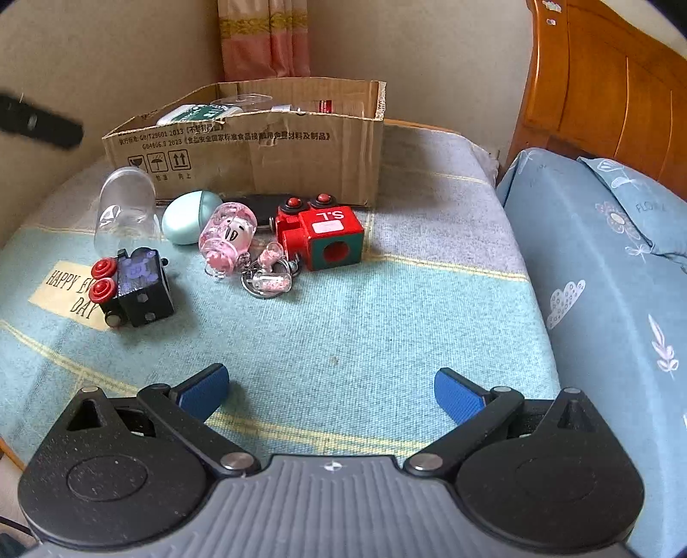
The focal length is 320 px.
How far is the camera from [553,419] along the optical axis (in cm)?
6.4

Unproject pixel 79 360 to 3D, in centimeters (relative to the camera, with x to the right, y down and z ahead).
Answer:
(-15.7, 4.2, 15.0)

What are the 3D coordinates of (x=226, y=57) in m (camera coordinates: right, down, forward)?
(-0.283, -0.631, 0.650)

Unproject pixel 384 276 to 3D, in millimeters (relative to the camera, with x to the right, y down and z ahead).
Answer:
(34, -11, 204)

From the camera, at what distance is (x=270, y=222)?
8.94 inches

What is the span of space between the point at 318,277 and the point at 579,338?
0.505 metres

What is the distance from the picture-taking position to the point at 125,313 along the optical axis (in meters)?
0.162

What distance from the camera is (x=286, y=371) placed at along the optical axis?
15.6 centimetres

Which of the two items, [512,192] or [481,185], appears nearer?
[481,185]

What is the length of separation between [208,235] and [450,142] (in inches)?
14.26

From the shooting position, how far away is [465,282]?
203 mm

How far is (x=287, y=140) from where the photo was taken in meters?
0.214

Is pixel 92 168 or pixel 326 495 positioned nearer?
pixel 326 495

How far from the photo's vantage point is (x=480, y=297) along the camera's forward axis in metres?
0.193

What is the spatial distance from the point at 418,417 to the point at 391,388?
0.020 m

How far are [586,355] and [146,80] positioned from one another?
3.222 feet

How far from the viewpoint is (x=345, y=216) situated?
0.201 m

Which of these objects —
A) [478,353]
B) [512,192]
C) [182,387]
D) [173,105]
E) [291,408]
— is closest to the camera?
[182,387]

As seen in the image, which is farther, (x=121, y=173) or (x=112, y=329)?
(x=121, y=173)

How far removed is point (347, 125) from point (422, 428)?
0.633 ft

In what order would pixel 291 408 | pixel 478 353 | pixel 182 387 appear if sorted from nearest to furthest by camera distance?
1. pixel 182 387
2. pixel 291 408
3. pixel 478 353

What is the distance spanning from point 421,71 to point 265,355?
1091 millimetres

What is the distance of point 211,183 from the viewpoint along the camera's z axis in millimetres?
246
